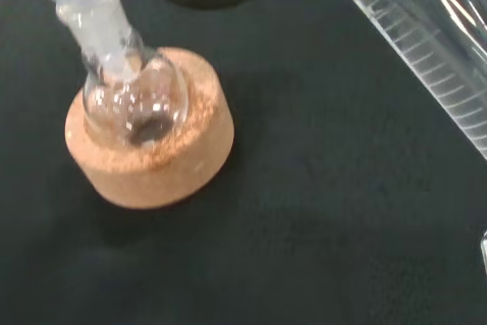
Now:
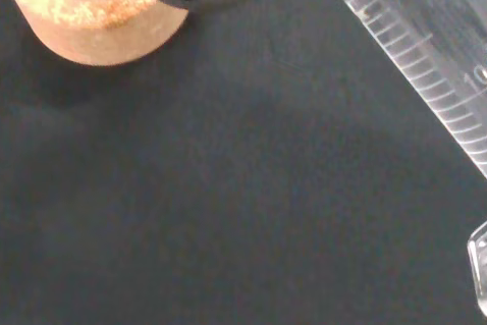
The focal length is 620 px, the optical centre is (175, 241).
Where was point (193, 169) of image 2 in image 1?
[243, 284]
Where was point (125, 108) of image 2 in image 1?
[177, 239]
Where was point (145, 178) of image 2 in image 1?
[197, 298]
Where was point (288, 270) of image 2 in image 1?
out of view
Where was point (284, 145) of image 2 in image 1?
[331, 251]
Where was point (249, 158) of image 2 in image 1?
[297, 267]
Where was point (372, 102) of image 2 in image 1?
[414, 202]
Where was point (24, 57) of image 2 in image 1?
[88, 211]
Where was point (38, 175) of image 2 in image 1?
[98, 308]
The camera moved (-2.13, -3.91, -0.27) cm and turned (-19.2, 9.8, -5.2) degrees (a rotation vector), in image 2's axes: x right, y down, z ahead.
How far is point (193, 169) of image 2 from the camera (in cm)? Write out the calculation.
Same point in image 1: (243, 284)
Lens distortion: small
With the camera's turn undone = (243, 284) rotated by (19.2, -9.8, 5.2) degrees = (142, 74)
Disparity in y = 74 - 169 = -95 px
Pixels from centre = 74 - 241 = -167 px
Depth = (focal length * move down - pixels from centre * move ahead) / disparity = (620 * (-3.91) - (-167) * (-0.27)) / (-95) = (-2424.2 - 45.09) / (-95) = -2469.29 / (-95) = 26.0 cm
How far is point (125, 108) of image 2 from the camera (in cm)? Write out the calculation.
Same point in image 1: (177, 239)
Lens distortion: small
With the camera's turn undone = (177, 239) rotated by (19.2, -9.8, 5.2) degrees = (76, 16)
Disparity in y = 16 - 108 = -92 px
Pixels from centre = 16 - 241 = -225 px
Depth = (focal length * move down - pixels from centre * move ahead) / disparity = (620 * (-3.91) - (-225) * (-0.27)) / (-92) = (-2424.2 - 60.75) / (-92) = -2484.95 / (-92) = 27.0 cm
